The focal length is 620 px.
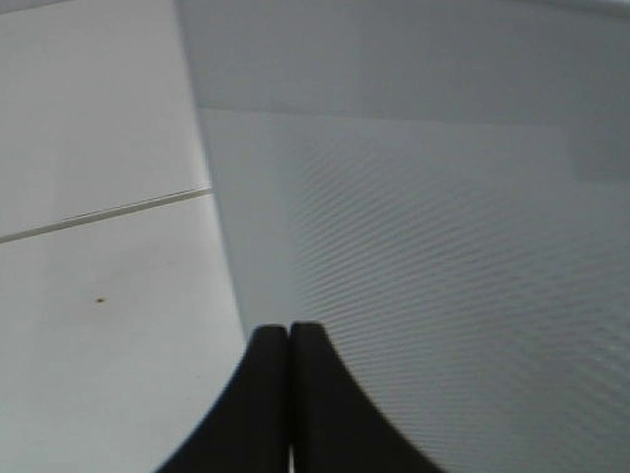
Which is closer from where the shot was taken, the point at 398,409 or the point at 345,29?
the point at 345,29

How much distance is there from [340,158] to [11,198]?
0.472 meters

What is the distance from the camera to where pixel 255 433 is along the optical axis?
81 mm

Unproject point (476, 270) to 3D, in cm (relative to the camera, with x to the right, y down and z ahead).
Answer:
(4.0, 0.8, 15.6)

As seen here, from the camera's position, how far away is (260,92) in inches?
7.51

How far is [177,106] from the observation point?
0.657m

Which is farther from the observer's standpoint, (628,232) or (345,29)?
(345,29)

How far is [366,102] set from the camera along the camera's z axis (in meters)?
0.156

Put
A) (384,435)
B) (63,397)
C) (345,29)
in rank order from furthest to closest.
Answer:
(63,397), (345,29), (384,435)

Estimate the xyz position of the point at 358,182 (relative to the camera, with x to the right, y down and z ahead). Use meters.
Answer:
(0.012, -0.015, 0.174)

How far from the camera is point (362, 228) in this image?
184 millimetres

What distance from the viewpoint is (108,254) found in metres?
0.473

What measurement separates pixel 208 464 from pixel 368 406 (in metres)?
0.025

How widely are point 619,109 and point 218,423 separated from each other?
0.276 feet

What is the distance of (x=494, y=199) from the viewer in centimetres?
14.0

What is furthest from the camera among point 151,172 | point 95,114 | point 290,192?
point 95,114

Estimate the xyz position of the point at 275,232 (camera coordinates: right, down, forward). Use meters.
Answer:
(-0.015, -0.001, 0.229)

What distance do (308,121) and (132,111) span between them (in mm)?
529

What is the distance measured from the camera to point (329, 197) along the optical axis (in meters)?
0.189

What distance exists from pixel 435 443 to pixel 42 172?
492mm

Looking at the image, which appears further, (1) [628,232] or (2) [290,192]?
(2) [290,192]

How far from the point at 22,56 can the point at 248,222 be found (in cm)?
73.1

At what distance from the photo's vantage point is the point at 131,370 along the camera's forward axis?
380mm
